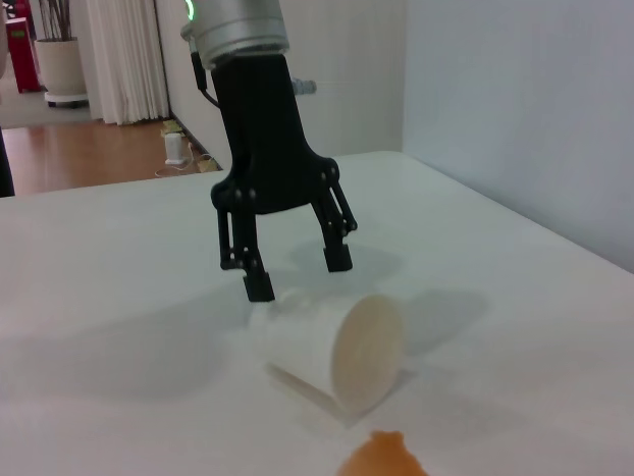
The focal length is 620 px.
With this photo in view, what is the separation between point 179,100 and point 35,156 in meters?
0.613

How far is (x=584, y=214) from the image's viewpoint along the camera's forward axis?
57.2cm

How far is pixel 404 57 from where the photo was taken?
78.6cm

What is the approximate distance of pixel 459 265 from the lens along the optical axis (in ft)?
1.775

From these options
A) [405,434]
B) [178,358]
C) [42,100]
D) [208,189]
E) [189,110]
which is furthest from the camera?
[42,100]

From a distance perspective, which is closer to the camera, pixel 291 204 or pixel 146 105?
pixel 291 204

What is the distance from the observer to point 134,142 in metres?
2.651

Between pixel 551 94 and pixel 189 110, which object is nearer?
pixel 551 94

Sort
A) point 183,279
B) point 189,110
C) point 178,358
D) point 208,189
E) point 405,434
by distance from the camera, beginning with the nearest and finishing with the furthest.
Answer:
point 405,434 < point 178,358 < point 183,279 < point 208,189 < point 189,110

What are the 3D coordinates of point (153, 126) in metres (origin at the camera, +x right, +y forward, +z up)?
(-0.756, 2.878, 0.514)

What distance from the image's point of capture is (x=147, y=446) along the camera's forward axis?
343mm

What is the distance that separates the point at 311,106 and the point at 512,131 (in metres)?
0.803

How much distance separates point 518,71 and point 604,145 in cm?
12.3

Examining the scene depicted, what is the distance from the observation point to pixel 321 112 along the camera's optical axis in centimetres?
134.1

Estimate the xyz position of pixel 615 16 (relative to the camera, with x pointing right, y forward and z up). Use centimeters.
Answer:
(24.4, 50.7, 18.1)

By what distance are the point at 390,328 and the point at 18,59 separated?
12.035 feet

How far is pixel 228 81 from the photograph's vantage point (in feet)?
1.128

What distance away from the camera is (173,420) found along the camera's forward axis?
1.187 ft

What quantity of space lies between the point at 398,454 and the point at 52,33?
3.345 meters

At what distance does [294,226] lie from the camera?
0.617 metres

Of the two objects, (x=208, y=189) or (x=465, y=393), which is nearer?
(x=465, y=393)

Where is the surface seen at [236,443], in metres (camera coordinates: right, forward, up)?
(-0.044, 0.344, -0.114)

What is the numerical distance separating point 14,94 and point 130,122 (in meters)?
1.054
